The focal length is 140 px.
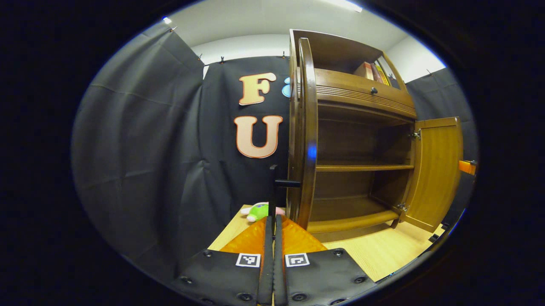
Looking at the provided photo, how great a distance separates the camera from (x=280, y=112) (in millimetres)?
296

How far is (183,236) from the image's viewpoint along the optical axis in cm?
30.2

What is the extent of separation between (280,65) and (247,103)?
15.5cm

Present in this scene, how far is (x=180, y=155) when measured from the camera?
0.30m

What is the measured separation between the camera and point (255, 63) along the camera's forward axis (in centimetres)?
29.7

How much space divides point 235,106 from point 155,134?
0.23m

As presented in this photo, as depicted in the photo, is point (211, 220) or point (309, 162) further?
point (211, 220)

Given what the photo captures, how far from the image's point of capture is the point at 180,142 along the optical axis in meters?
0.30

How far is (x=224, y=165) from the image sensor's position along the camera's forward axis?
33.0cm

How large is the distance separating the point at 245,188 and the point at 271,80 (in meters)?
0.31

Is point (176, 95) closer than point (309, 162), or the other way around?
point (309, 162)

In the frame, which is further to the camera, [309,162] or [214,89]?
[214,89]

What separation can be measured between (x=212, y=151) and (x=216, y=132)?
0.06 meters

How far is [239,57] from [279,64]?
6.24 inches

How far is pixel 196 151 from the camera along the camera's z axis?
32.5cm

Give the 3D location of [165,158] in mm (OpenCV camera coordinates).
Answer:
(-276, 11, 279)

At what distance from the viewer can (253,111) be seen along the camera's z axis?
29.9 cm

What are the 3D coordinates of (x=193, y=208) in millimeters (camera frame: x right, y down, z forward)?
(-230, 178, 325)

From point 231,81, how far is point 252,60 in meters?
0.10

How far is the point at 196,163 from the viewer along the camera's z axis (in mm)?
324

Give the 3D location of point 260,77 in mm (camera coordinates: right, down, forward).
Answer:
(-26, -223, 292)
